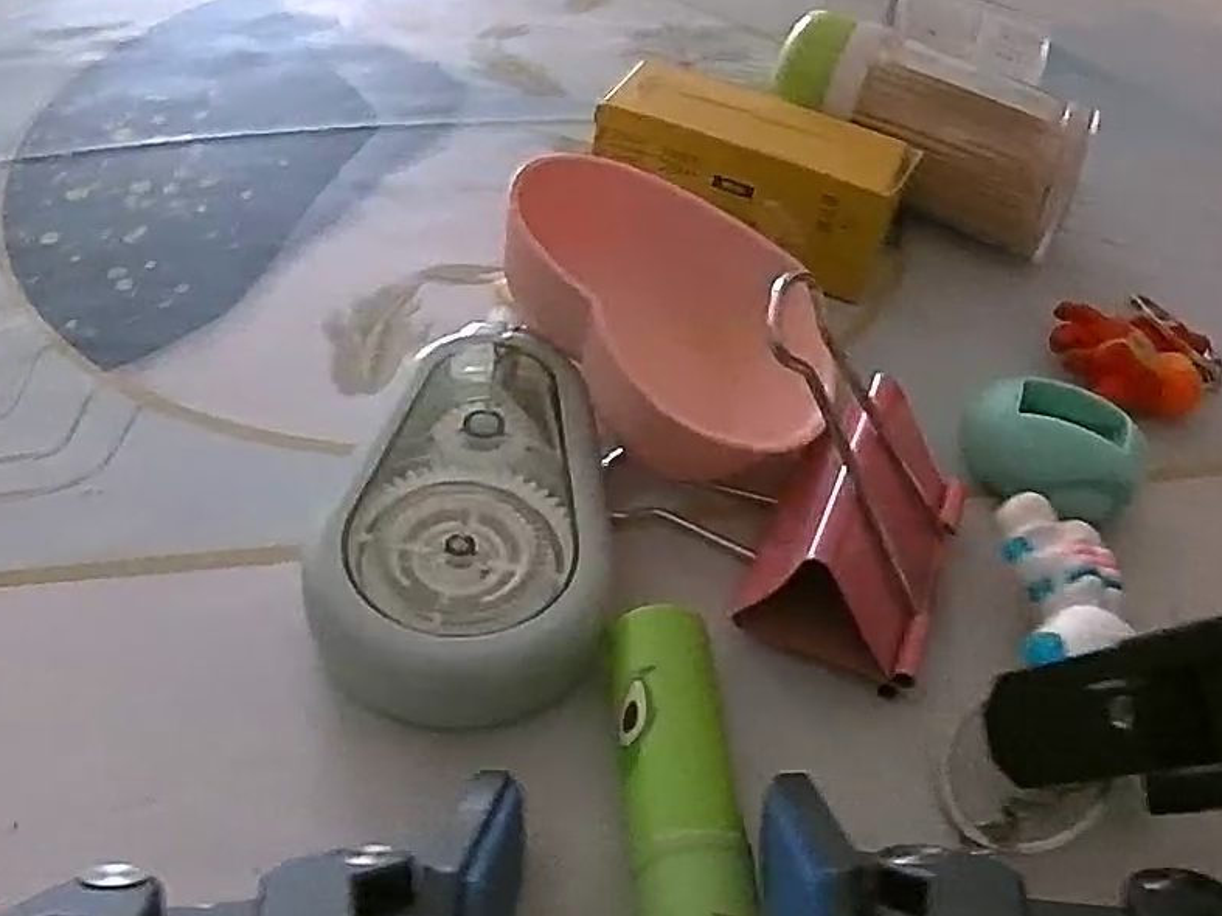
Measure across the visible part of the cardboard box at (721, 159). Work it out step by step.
Actual span ≈ 7.0 cm
Edges: (598, 109), (887, 227)
Span in pixels = √((887 - 598)² + (227 - 109)²) = 312 px
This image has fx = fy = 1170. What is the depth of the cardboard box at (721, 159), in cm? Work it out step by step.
Distance from the camera = focal length × actual span / span in pixels = 1170 × 7.0 / 312 = 26.2 cm
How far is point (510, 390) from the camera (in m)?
0.21
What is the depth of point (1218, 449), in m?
0.25
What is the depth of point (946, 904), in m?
0.10
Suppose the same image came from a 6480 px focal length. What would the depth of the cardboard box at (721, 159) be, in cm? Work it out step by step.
Distance from the camera = focal length × actual span / span in pixels = 6480 × 7.0 / 312 = 145.4 cm
